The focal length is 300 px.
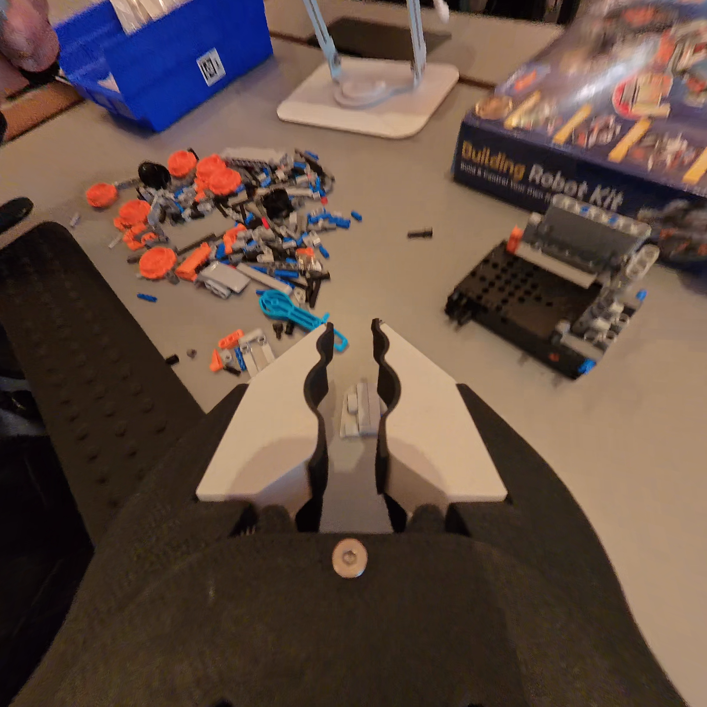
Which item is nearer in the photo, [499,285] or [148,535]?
[148,535]

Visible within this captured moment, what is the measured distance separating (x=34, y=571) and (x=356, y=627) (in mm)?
293

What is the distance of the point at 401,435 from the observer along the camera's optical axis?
77mm

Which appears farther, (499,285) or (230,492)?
(499,285)

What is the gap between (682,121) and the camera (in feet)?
0.721

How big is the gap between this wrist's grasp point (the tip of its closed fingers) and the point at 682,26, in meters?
0.431

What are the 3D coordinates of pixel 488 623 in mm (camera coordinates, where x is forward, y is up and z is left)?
(43, -39, -19)

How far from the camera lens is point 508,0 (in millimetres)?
1511

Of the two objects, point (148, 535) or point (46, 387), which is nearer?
point (148, 535)

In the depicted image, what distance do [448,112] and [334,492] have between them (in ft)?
1.496

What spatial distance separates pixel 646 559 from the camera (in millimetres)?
162

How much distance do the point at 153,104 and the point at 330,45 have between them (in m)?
0.275

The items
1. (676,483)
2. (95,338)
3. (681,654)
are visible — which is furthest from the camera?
(95,338)

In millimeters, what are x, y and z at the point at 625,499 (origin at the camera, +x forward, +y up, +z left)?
(175, -87, -161)

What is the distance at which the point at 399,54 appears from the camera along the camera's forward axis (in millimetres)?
460

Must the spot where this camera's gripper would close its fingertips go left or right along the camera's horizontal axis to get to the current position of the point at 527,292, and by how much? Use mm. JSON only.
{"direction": "right", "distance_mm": 129}

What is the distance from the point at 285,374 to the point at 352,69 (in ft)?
1.849

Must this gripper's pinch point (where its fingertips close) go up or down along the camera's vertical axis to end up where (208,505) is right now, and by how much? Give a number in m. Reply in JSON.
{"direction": "down", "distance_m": 0.046}

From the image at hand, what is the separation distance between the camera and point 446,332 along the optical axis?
242 millimetres

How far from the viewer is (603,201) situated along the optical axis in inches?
9.17

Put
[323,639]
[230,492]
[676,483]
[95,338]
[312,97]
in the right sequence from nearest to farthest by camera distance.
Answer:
[323,639]
[230,492]
[676,483]
[95,338]
[312,97]

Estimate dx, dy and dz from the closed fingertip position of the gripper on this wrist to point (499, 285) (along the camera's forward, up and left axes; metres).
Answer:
(0.073, 0.037, -0.110)

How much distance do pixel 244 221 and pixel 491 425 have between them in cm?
34.9

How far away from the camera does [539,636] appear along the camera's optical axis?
4.1 centimetres

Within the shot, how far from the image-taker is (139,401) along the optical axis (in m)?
0.236

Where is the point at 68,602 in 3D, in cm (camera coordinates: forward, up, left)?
(22.3, -18.7, 21.4)

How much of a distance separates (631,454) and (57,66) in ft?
1.836
